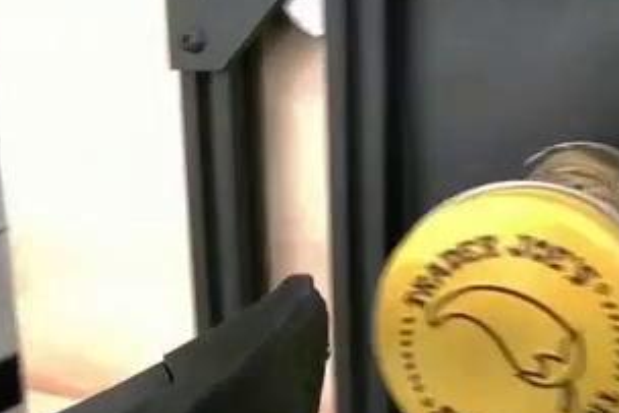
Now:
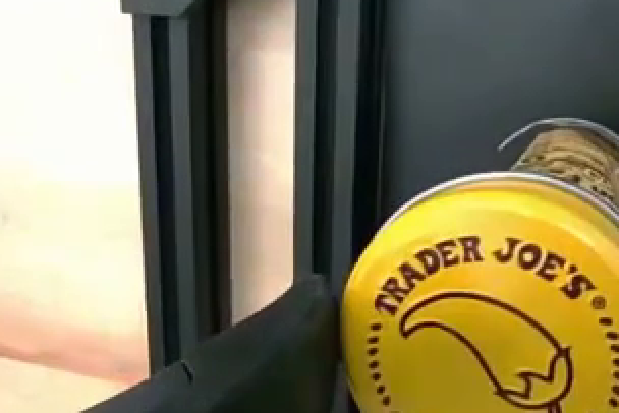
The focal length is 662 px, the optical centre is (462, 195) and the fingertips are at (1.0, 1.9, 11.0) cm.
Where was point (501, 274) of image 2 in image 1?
[516, 267]
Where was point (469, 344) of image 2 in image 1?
[490, 331]
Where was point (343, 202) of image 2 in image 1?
[375, 231]
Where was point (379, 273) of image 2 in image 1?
[408, 272]
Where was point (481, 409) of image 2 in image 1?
[504, 391]
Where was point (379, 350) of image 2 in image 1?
[412, 342]
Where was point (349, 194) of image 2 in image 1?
[380, 223]
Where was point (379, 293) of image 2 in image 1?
[410, 290]
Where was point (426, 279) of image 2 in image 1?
[451, 275]
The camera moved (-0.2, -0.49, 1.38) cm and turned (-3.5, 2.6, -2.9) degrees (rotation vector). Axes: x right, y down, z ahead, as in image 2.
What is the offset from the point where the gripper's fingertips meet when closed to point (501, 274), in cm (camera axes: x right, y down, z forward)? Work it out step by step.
Match in image 1: (516, 267)
Lens distortion: small
Without the rotation = (516, 267) rotated by (3.5, -2.6, 2.9) degrees = (483, 228)
Shift in y = 228 − 274 = -46 px
Pixels from centre = 228 − 195 = 33 px
Depth = (focal length × move down − pixels from centre × move ahead) ÷ shift = (662 × (-0.49) − 33 × 1.38) ÷ (-46) = (-324.38 − 45.54) ÷ (-46) = -369.92 ÷ (-46) = 8.0 cm
Right of the camera = (x − centre x) × depth ÷ focal length = (501 − 462) × 8.0 ÷ 662 = 0.5 cm
Down from the camera = (y − centre y) × depth ÷ focal length = (274 − 195) × 8.0 ÷ 662 = 1.0 cm
Offset = (right, down, depth) − fingertips = (0.5, 1.0, 8.0) − (1.0, 1.9, 11.0) = (-0.5, -0.9, -3.0) cm
Between the fingers? no
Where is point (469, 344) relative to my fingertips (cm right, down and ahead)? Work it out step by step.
Match in image 1: (490, 331)
Lens distortion: small
Without the rotation = (490, 331) rotated by (3.5, -2.6, 2.9) degrees = (454, 290)
Shift in y = 290 − 344 = -54 px
Pixels from centre = 290 − 195 = 95 px
Depth = (focal length × move down − pixels from centre × move ahead) ÷ shift = (662 × (-0.49) − 95 × 1.38) ÷ (-54) = (-324.38 − 131.1) ÷ (-54) = -455.48 ÷ (-54) = 8.4 cm
Right of the camera = (x − centre x) × depth ÷ focal length = (469 − 462) × 8.4 ÷ 662 = 0.1 cm
Down from the camera = (y − centre y) × depth ÷ focal length = (344 − 195) × 8.4 ÷ 662 = 1.9 cm
Offset = (right, down, depth) − fingertips = (0.1, 1.9, 8.4) − (1.0, 1.9, 11.0) = (-0.9, 0.0, -2.6) cm
Between the fingers? yes
